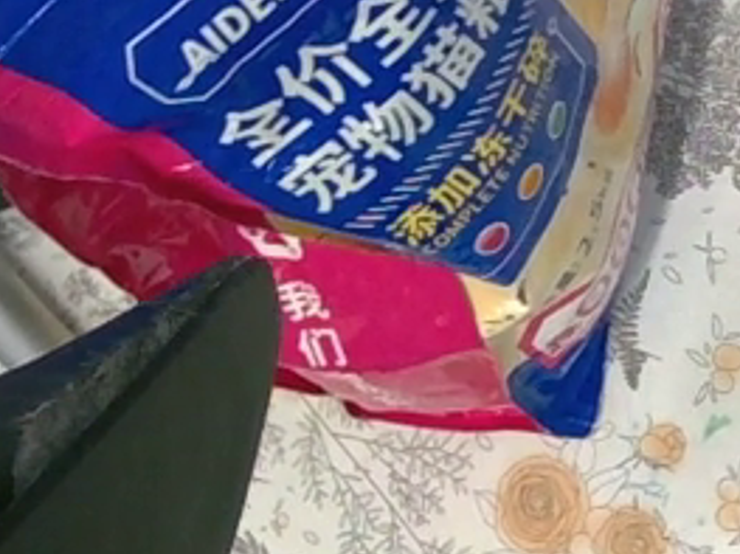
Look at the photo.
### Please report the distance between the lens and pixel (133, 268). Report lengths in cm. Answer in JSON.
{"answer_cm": 34.3}

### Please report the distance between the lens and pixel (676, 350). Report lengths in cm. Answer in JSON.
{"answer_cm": 48.7}

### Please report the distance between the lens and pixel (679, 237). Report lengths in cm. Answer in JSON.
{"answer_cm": 49.4}

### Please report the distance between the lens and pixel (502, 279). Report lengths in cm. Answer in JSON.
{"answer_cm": 37.1}

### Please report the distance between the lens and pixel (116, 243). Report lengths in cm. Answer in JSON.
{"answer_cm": 33.2}

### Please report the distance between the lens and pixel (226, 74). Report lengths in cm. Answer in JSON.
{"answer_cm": 28.2}

